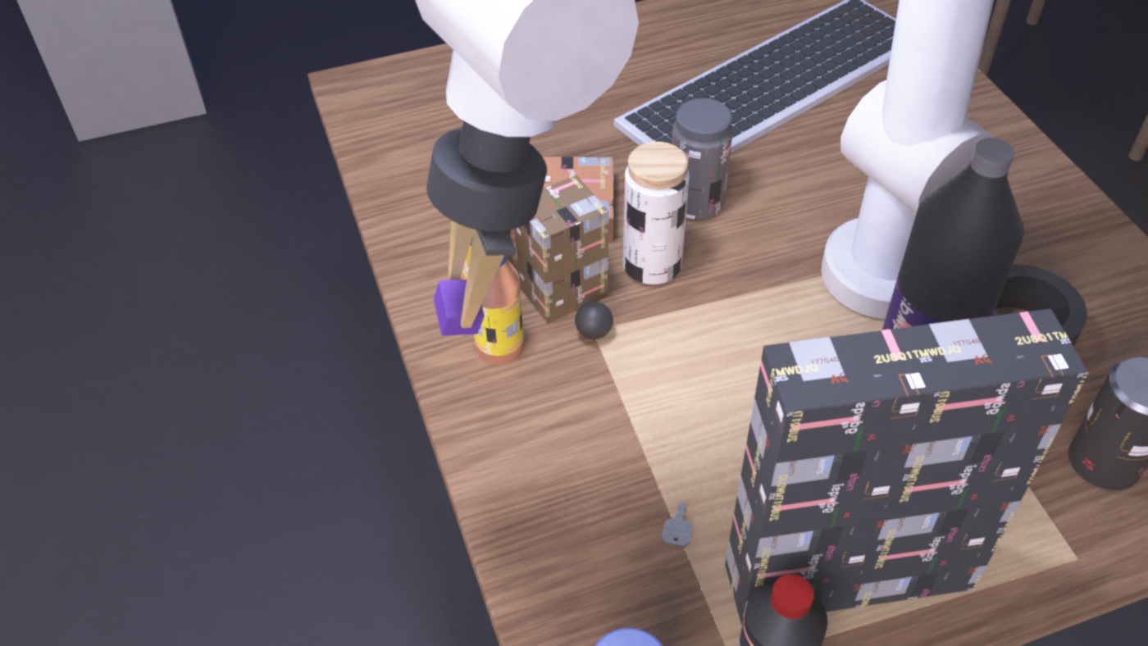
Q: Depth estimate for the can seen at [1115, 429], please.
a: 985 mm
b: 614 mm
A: a: 985 mm
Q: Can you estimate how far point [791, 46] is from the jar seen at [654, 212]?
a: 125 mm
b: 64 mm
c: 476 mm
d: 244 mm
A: c: 476 mm
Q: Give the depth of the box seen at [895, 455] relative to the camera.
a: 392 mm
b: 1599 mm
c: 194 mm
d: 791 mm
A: d: 791 mm
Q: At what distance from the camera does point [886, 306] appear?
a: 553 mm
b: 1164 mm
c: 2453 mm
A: b: 1164 mm
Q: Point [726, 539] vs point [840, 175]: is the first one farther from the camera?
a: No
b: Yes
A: a: No
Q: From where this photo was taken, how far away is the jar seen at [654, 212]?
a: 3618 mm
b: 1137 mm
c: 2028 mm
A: b: 1137 mm
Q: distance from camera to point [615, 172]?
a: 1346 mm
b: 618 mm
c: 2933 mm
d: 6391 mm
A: a: 1346 mm
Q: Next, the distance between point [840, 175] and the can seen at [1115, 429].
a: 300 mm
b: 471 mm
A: b: 471 mm
